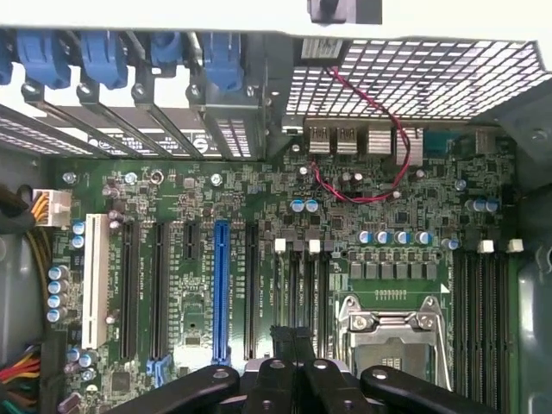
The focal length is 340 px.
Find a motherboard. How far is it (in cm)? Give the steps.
Position in the image: (222, 252)
Endpoints: (59, 287), (457, 260)
Size in pixels = √((457 − 59)² + (287 − 260)²) = 399 px
Physical size ≈ 27.0 cm
Distance from the camera = focal length × physical size ÷ size in pixels = 340 × 27.0 ÷ 399 = 23.0 cm
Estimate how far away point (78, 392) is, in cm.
22.4
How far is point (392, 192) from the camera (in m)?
0.231
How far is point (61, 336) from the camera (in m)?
0.219
